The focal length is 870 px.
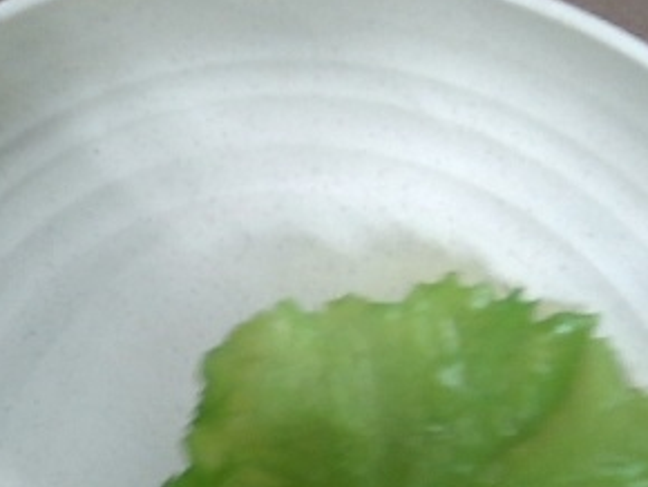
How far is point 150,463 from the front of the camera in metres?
0.167

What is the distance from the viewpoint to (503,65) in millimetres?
135

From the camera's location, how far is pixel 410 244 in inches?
6.05

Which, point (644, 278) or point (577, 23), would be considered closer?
point (577, 23)

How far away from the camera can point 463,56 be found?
13.5 cm

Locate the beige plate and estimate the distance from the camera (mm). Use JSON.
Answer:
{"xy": [48, 233], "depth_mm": 156}

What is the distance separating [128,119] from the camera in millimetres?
146

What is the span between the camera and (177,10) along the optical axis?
0.133 meters

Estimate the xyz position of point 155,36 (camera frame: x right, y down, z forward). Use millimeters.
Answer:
(-27, -32, 137)

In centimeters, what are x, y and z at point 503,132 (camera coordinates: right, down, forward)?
(2.9, -1.8, 14.1)

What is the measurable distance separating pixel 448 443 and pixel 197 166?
2.50 inches

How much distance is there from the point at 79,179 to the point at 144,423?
4.8 centimetres

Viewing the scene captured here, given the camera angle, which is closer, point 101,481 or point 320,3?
point 320,3

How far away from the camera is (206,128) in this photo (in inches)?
5.78

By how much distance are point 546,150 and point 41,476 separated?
113 millimetres

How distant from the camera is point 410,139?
145 mm

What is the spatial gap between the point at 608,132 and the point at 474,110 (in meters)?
0.021

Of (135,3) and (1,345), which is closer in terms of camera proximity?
(135,3)
